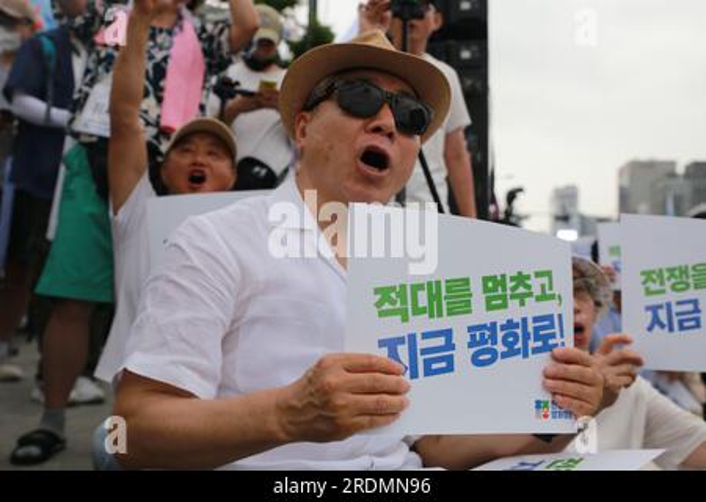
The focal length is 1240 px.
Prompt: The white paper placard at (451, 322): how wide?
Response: Approximately 41 cm.

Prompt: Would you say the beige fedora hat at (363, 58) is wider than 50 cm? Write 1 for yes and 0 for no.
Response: 0

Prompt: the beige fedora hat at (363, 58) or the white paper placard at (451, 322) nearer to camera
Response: It's the white paper placard.

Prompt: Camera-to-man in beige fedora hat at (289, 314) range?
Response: About 202 cm from the camera.

